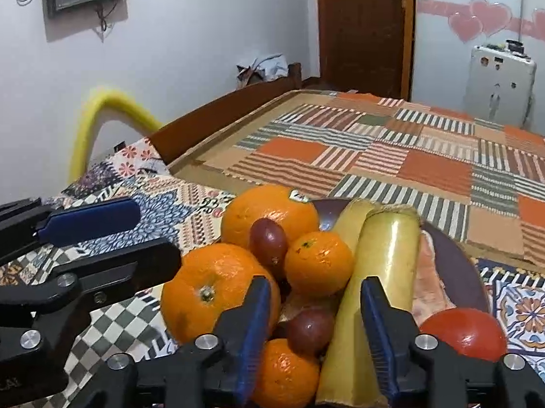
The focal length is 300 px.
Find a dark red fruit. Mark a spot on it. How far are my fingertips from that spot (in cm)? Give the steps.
Where the fingertips would meet: at (315, 296), depth ≈ 12.9 cm
Dark red fruit: at (309, 328), depth ≈ 12.6 cm
Ahead = object depth − fingertip depth = 12.6 − 12.9 = -0.3 cm
Right of the fingertips ≈ -0.2 cm
Down from the fingertips ≈ 1.4 cm
Distance = √(ahead² + right² + down²) = √((-0.3)² + (-0.2)² + 1.4²) = 1.4 cm
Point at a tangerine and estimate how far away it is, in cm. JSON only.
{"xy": [283, 376], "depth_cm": 11.6}
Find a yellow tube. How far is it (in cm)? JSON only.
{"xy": [90, 117], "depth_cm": 97.1}
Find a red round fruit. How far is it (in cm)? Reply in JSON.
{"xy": [465, 333], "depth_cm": 10.4}
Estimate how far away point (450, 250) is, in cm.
19.7
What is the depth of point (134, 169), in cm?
62.1
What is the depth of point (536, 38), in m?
1.20
